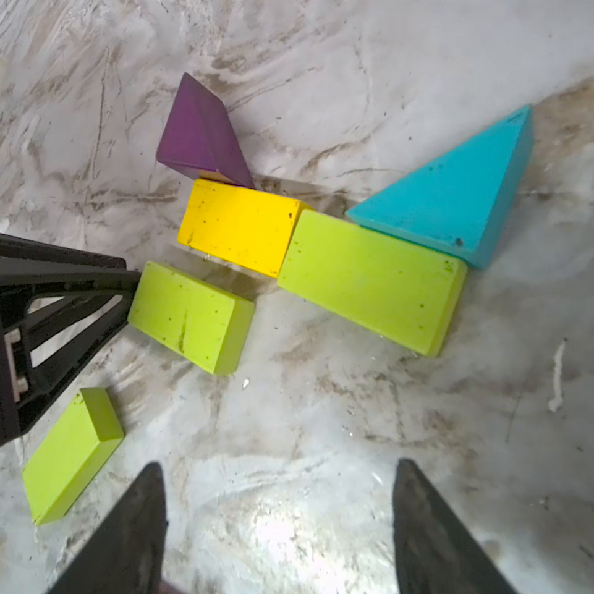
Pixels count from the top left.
What is the remaining forward travel for the fingers to reach the teal triangle at (446, 209), in millimetres? Reply in plain English.

The forward offset of the teal triangle at (446, 209) from the gripper's fingertips along the tool axis is 46 mm.

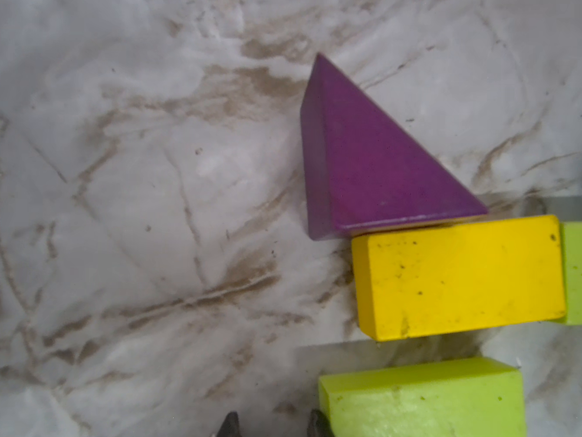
What is the remaining forward travel for the fingers to reach the purple triangle at (378, 184), in millimetres? Reply in plain English.

The forward offset of the purple triangle at (378, 184) from the gripper's fingertips along the tool axis is 8 mm.

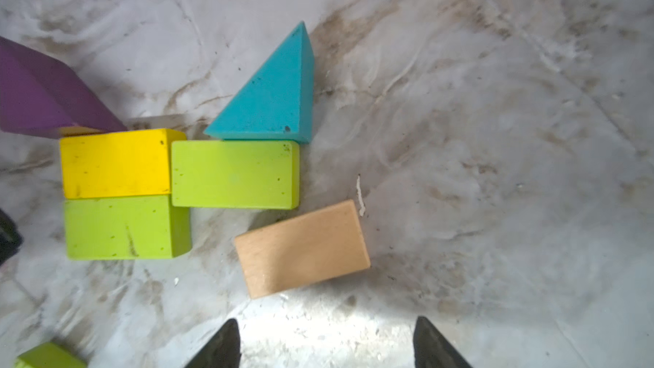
What is the remaining forward travel for the fingers to reach the lime green block at (115, 227), in millimetres? Reply in plain English.

The forward offset of the lime green block at (115, 227) from the gripper's fingertips along the tool axis is 38 mm.

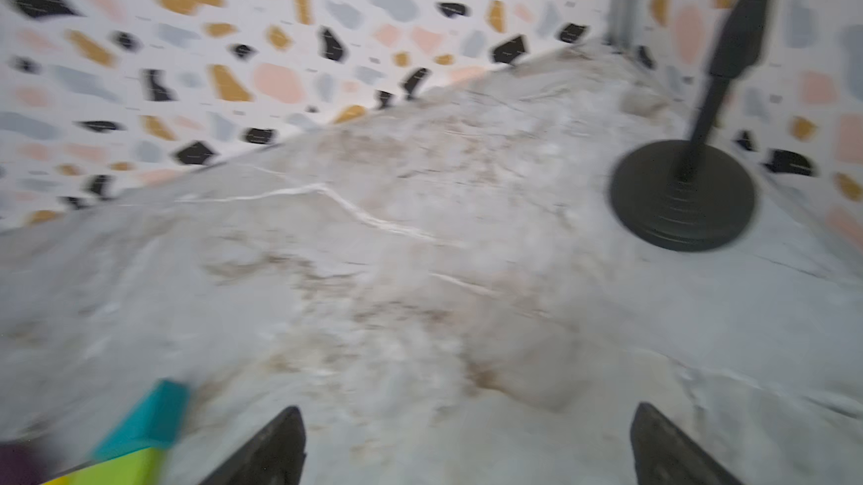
What is the remaining forward travel for the fingers to reach the teal triangle at (150, 426), in millimetres? Reply in plain English.

The forward offset of the teal triangle at (150, 426) from the gripper's fingertips along the tool axis is 91 mm.

